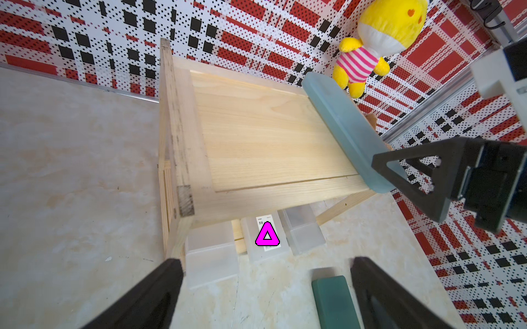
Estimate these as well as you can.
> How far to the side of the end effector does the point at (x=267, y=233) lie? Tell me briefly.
Around 0.3 cm right.
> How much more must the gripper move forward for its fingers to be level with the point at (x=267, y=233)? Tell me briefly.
17.6 cm along the approach axis.
